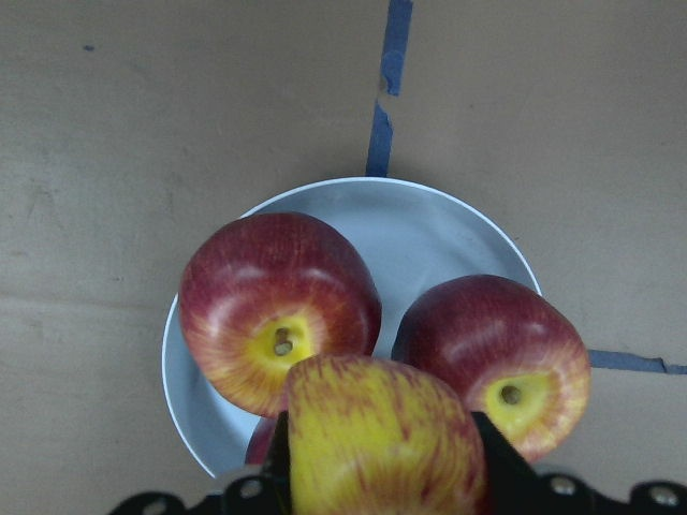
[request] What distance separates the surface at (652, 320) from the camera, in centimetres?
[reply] Its depth is about 26.5 centimetres.
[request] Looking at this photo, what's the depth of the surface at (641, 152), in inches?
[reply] Maybe 9.3 inches.
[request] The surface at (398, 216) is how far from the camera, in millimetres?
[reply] About 223 millimetres.
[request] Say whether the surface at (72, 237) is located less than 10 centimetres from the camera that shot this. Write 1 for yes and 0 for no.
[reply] 0
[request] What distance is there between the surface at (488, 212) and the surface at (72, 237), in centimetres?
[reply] Roughly 19.3 centimetres in a straight line.
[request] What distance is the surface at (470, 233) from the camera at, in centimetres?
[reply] 22.7 centimetres, roughly.
